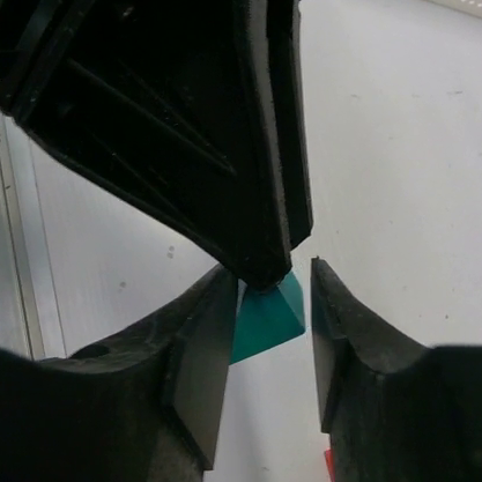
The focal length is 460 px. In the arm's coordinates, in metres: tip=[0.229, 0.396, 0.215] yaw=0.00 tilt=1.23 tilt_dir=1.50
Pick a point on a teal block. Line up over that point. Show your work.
Teal block: at (271, 319)
Where the gripper would land: (272, 269)
Gap right in the picture ≈ 0.000 m
Gap up in the picture ≈ -0.016 m
Picture right, in the arm's axes = (cos(yaw), sin(yaw)) = (cos(0.00), sin(0.00)) = (1.000, 0.000)
Picture up, in the arm's axes = (-sin(yaw), cos(yaw)) = (0.000, 1.000)
Move = gap right × picture right + gap up × picture up = 0.000 × (1.000, 0.000) + (-0.016) × (0.000, 1.000) = (0.000, -0.016) m
Target = tip + move = (0.229, 0.396) + (0.000, -0.016) = (0.229, 0.380) m
Distance to move = √(0.000² + (-0.016)²) = 0.016 m
Lined up already (within 0.02 m)? 0.016 < 0.02, so yes
